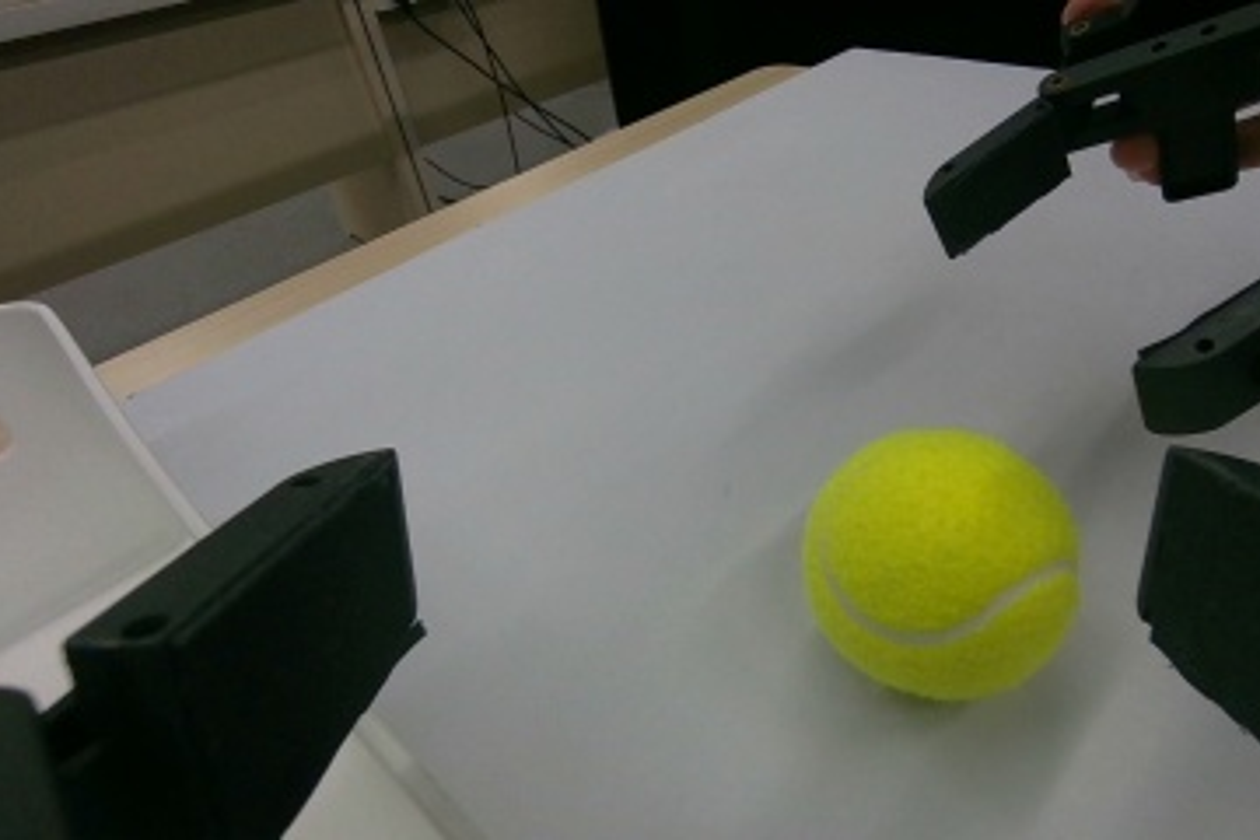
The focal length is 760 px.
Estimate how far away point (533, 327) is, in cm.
37.3
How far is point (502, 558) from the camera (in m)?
0.258
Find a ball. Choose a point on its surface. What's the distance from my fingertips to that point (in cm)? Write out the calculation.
Where the fingertips would meet: pixel (779, 470), depth ~ 11.4 cm
Ball: pixel (939, 565), depth ~ 16.5 cm
Forward = object depth - fingertip depth = 16.5 - 11.4 = 5.1 cm
Right of the fingertips ~ 3.9 cm
Down from the fingertips ~ 2.4 cm
Distance = sqrt(forward**2 + right**2 + down**2) = sqrt(5.1**2 + 3.9**2 + 2.4**2) = 6.9 cm
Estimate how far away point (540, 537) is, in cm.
26.4
